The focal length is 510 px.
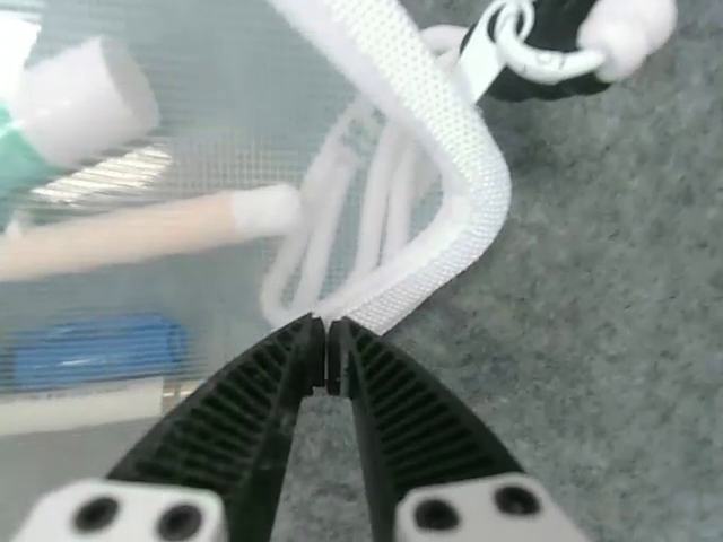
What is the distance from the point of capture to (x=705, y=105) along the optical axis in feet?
0.383

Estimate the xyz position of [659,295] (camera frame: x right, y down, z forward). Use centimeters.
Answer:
(7.7, 0.7, 13.0)

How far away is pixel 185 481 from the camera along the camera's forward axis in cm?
8.1

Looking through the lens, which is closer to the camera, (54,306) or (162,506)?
(162,506)

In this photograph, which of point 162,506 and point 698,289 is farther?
point 698,289

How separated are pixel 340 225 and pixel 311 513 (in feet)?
0.282

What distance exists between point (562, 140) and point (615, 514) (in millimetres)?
110

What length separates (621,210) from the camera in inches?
4.87

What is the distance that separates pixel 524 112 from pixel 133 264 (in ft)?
0.322

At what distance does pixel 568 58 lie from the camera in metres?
0.108

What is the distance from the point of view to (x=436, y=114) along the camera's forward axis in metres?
0.110

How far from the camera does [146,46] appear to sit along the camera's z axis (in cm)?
10.6

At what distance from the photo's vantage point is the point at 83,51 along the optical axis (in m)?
0.105

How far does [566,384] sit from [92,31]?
0.458ft

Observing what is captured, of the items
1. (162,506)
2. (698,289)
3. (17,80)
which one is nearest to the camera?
(162,506)

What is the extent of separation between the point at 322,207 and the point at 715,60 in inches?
3.70

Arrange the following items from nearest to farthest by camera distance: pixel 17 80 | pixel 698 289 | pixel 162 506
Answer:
pixel 162 506
pixel 17 80
pixel 698 289

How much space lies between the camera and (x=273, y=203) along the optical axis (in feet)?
0.391

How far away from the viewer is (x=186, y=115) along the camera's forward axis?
11.2cm

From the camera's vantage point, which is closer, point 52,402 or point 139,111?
point 139,111

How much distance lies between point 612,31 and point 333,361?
0.093m

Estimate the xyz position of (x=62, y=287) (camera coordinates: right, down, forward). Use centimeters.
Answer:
(-7.2, 0.5, 12.6)

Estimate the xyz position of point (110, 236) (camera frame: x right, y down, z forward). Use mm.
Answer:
(-57, -7, 120)
